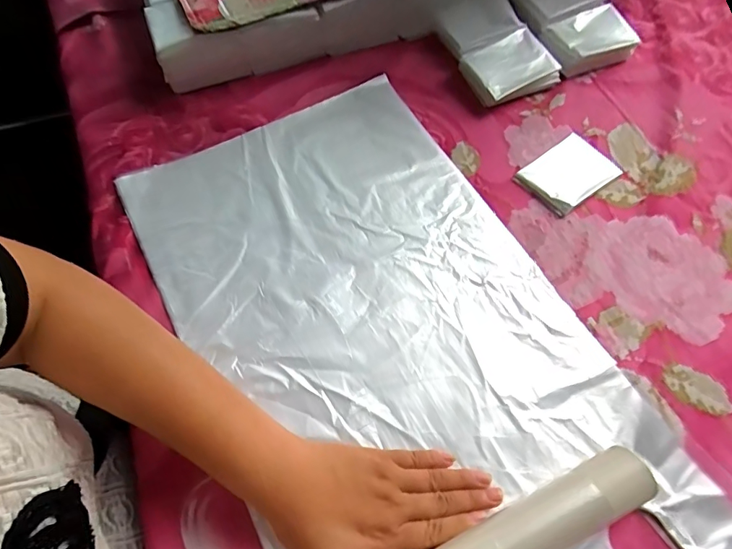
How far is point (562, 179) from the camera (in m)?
0.441
